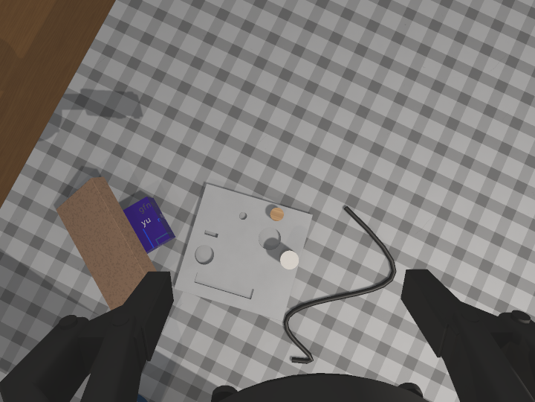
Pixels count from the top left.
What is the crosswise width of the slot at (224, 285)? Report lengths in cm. 1.5 cm
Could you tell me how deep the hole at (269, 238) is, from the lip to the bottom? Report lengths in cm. 0.6 cm
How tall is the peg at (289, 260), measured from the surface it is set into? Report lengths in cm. 3.6 cm
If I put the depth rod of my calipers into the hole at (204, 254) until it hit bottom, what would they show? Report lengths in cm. 0.8 cm
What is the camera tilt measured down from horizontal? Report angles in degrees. 86 deg
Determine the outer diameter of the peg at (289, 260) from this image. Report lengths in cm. 2.4 cm
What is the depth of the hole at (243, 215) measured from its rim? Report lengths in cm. 0.5 cm
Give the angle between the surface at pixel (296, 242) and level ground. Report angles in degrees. 0 deg
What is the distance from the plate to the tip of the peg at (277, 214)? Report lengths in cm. 1.3 cm
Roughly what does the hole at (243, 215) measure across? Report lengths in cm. 1.1 cm
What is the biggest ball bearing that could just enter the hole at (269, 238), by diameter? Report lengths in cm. 3.2 cm
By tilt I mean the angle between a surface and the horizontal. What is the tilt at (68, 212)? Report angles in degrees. 24 deg
